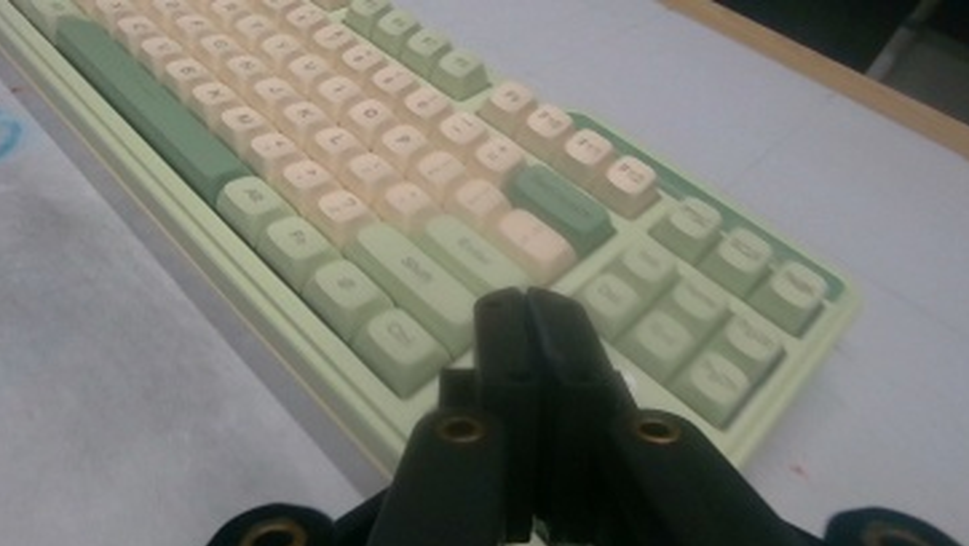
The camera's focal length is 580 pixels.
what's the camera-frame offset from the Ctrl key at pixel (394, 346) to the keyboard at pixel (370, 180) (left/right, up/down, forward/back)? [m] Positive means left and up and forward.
(0.013, 0.053, 0.036)
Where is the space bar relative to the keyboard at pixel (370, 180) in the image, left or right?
left
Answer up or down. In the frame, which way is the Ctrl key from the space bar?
down
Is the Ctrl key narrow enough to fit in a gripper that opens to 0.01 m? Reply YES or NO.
NO
